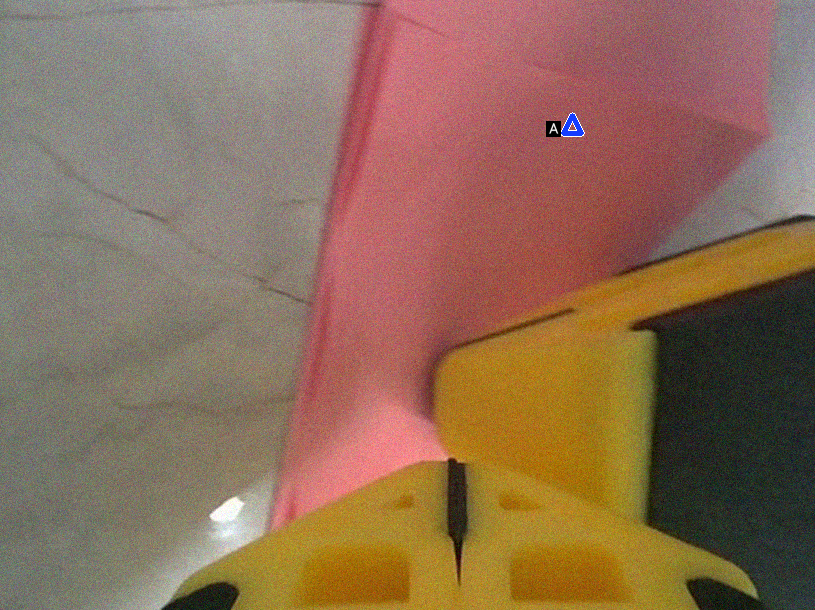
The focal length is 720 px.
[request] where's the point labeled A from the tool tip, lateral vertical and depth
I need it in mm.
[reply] Right 20 millimeters, up 36 millimeters, forward 49 millimeters
